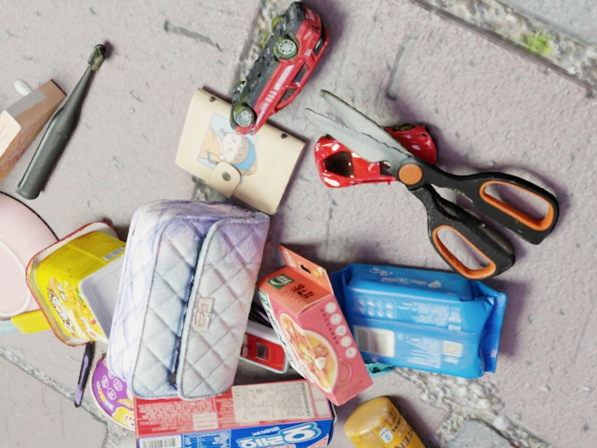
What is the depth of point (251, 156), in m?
0.733
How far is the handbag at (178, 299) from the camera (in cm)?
76.1
